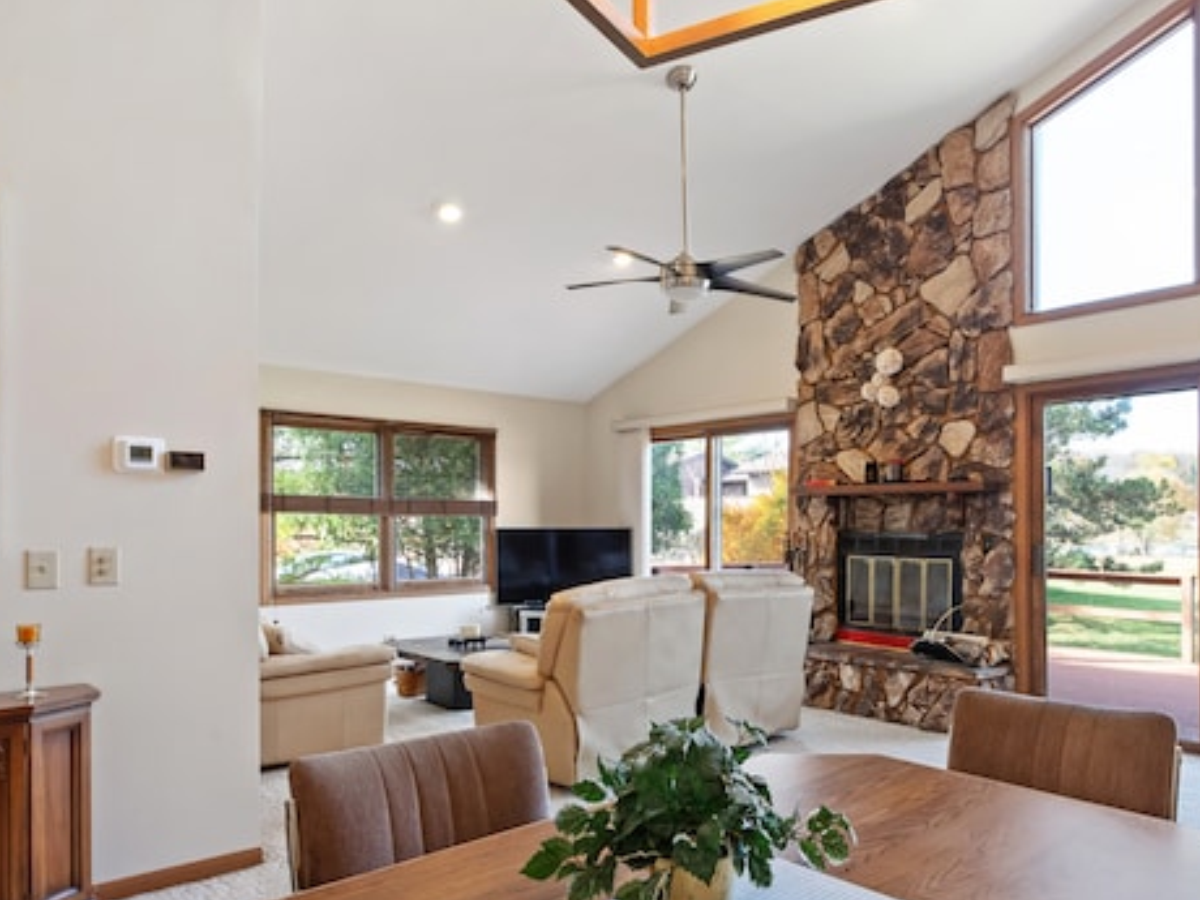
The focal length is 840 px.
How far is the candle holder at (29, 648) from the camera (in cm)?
257.5
